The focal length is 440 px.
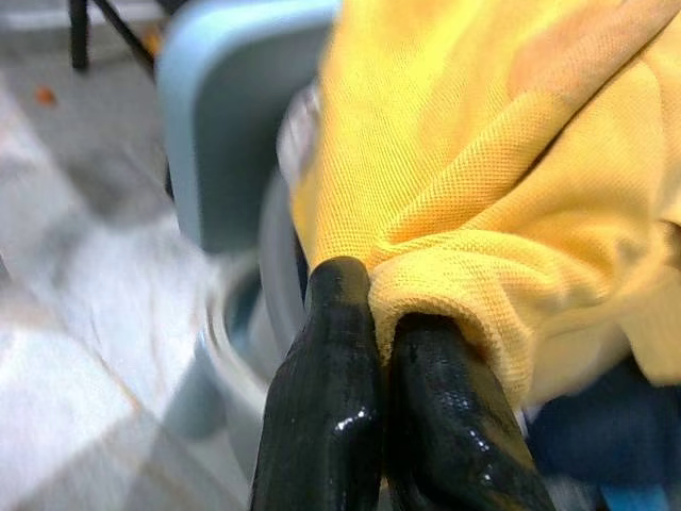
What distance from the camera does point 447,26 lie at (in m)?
0.15

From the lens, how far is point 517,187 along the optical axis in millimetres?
100

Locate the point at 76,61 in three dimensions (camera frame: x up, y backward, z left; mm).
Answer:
(439, -972, 605)

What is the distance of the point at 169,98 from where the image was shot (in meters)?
0.21

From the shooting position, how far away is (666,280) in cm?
11.8

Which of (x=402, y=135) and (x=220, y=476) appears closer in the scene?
(x=402, y=135)

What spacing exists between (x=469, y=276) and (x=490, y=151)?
0.137 ft

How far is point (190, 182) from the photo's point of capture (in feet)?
0.80

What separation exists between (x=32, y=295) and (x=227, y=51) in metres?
0.71

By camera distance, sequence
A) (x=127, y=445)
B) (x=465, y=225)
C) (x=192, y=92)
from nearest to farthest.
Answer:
(x=465, y=225), (x=192, y=92), (x=127, y=445)

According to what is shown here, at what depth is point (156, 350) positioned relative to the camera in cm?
73.1

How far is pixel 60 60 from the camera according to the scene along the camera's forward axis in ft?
3.15

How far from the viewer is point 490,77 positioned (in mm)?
129

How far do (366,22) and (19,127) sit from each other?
1.00m

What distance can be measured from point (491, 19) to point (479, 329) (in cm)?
11.8

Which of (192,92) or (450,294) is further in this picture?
(192,92)

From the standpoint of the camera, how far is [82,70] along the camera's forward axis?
97.0cm

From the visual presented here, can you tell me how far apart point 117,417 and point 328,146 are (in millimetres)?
700

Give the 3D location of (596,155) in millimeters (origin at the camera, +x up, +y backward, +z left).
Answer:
(23, -97, -57)

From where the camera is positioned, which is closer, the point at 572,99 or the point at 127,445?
the point at 572,99

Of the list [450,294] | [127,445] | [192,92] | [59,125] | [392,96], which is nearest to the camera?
[450,294]

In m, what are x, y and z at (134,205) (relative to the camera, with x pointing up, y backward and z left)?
(0.100, -0.869, 0.422)

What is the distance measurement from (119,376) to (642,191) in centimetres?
76.3
